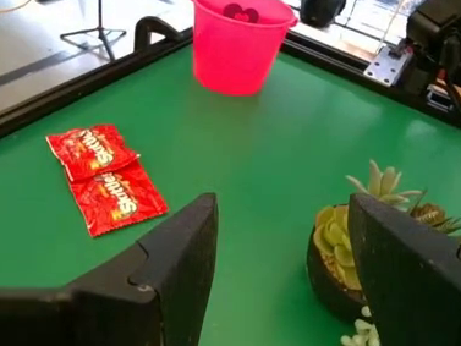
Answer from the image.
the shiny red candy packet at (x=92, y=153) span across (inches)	2.7
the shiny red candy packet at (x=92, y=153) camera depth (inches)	16.1
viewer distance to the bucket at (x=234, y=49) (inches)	20.5
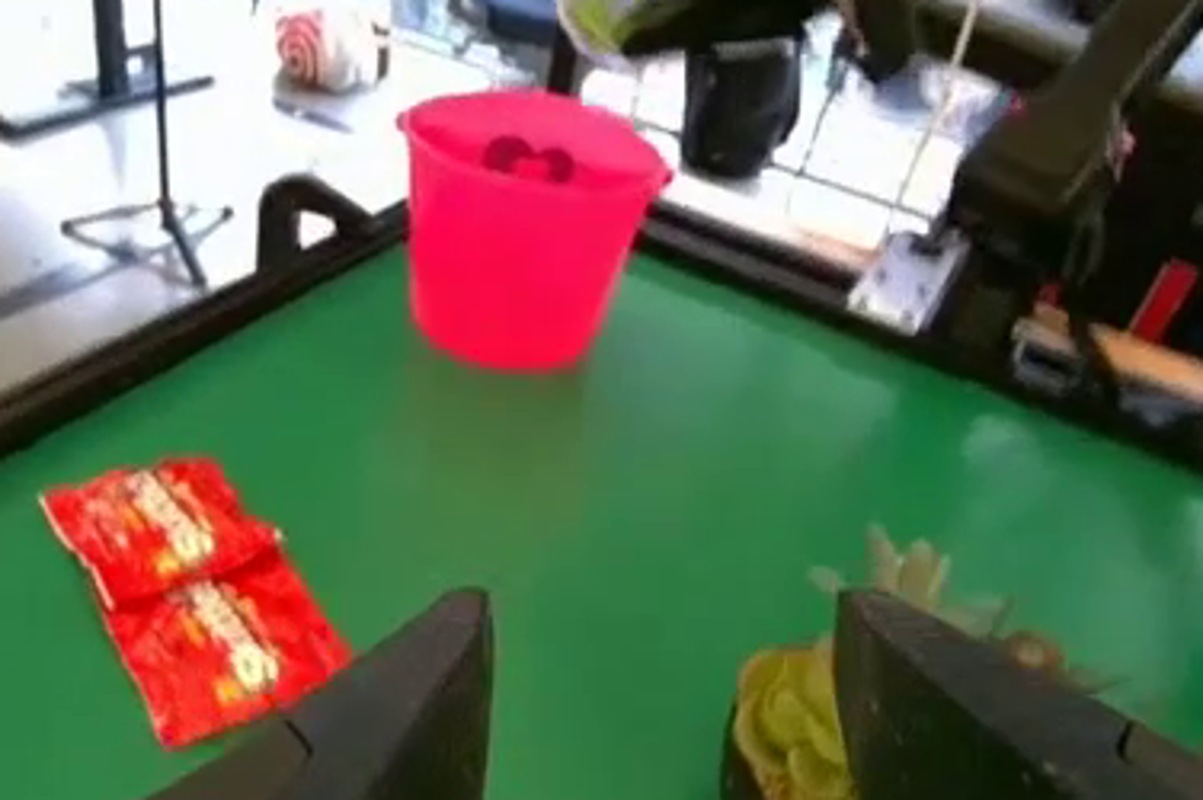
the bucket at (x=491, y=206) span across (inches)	4.8
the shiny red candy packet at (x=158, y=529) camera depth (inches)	16.5
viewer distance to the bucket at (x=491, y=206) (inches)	20.4
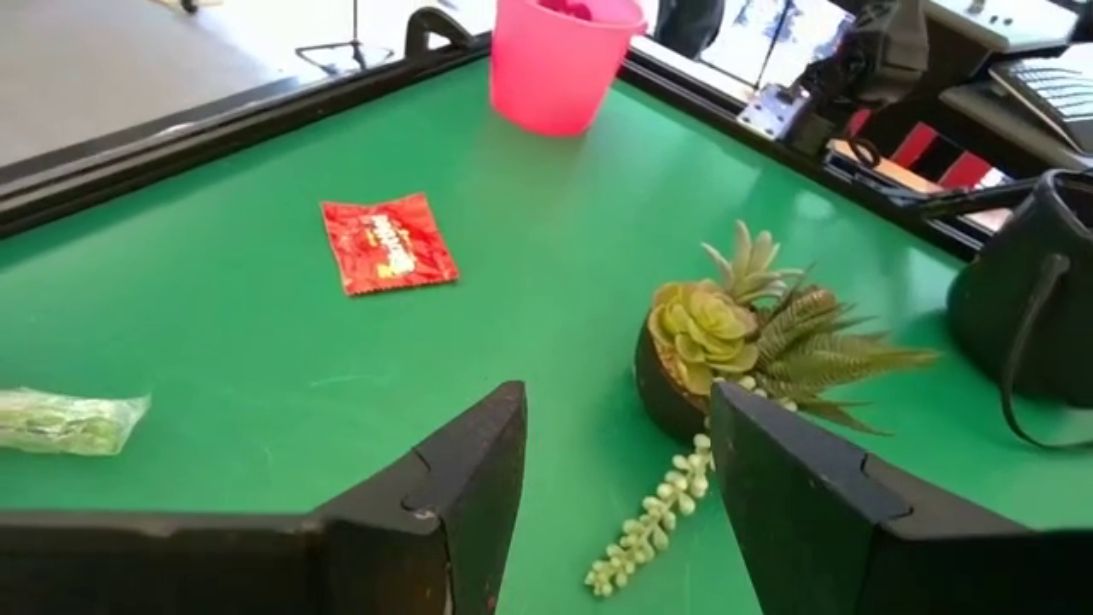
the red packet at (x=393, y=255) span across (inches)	2.9
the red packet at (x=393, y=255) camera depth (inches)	14.7
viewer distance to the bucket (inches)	18.9
